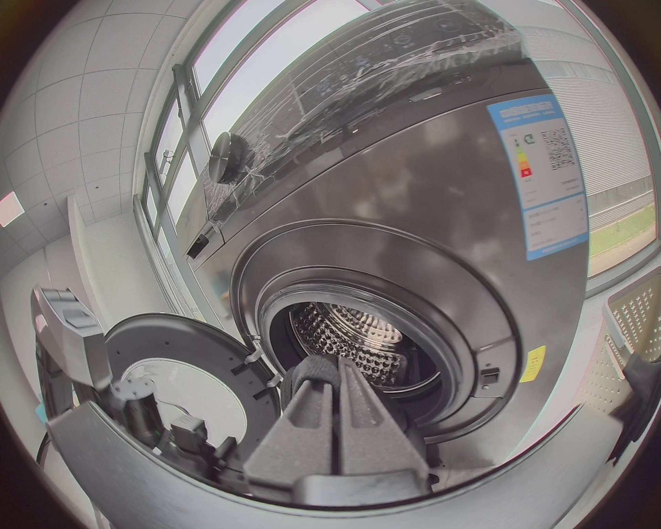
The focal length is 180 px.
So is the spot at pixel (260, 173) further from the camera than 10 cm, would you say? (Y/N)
Y.
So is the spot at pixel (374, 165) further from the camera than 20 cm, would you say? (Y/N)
N.
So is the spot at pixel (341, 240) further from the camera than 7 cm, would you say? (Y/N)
Y.
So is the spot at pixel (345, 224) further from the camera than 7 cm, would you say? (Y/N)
Y.
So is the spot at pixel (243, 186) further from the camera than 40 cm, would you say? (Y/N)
N.
